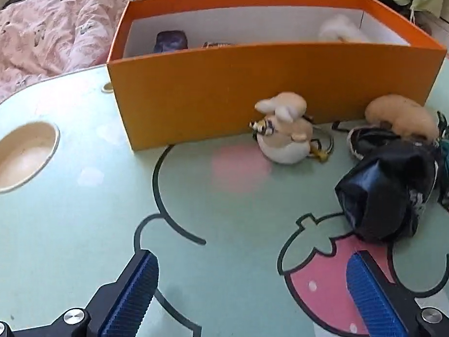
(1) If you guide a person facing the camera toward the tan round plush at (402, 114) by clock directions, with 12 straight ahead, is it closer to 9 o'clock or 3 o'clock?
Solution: 9 o'clock
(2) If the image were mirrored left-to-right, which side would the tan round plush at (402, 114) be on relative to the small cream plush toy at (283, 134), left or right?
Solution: left
